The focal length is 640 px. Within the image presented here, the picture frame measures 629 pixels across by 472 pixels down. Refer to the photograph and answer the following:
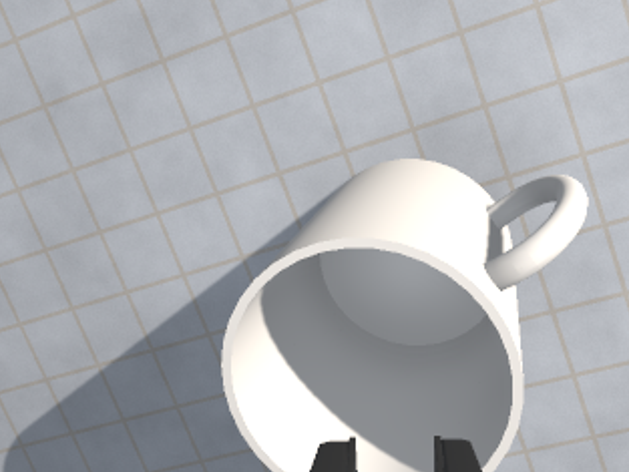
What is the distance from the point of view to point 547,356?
0.947ft

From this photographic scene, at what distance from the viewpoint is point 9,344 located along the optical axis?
368 millimetres

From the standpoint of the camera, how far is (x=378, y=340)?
11.88 inches

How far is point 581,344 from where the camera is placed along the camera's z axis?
11.12 inches

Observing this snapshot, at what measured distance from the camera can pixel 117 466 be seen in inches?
14.78
